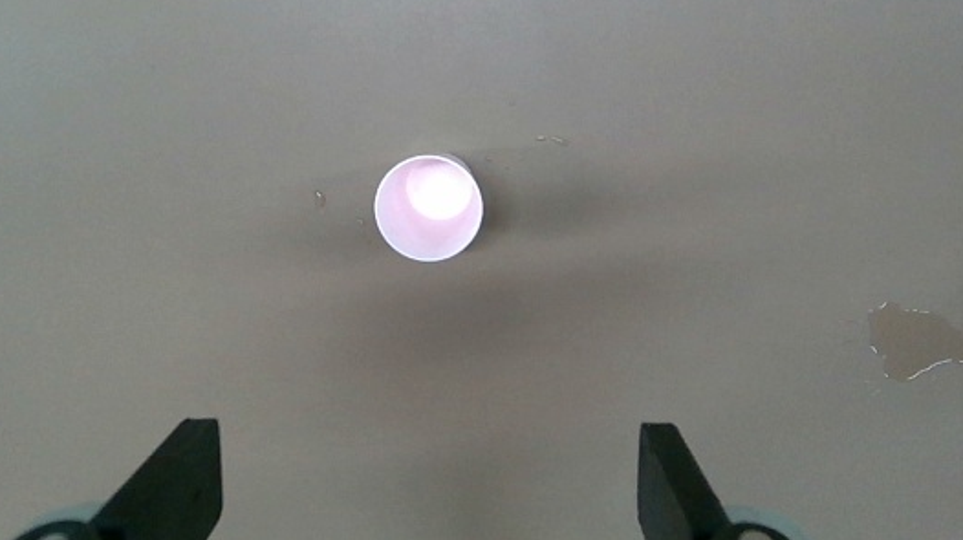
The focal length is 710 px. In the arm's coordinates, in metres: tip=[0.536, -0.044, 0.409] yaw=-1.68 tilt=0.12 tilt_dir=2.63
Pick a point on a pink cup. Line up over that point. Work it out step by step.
Pink cup: at (429, 209)
Spot straight below the gripper: (489, 145)
Gap right in the picture ≈ -0.050 m
Gap up in the picture ≈ -0.051 m
Picture right, in the arm's axes = (cos(yaw), sin(yaw)) = (cos(-1.68), sin(-1.68)) = (-0.109, -0.994)
Picture up, in the arm's axes = (-sin(yaw), cos(yaw)) = (0.994, -0.109)
Move = gap right · picture right + gap up · picture up = -0.050 · (-0.109, -0.994) + (-0.051) · (0.994, -0.109) = (-0.045, 0.055) m
New position = tip + move = (0.536, -0.044) + (-0.045, 0.055) = (0.491, 0.011) m
Distance to move = √((-0.045)² + 0.055²) = 0.071 m
Lined up already (within 0.02 m)? 0.071 ≥ 0.02, so no
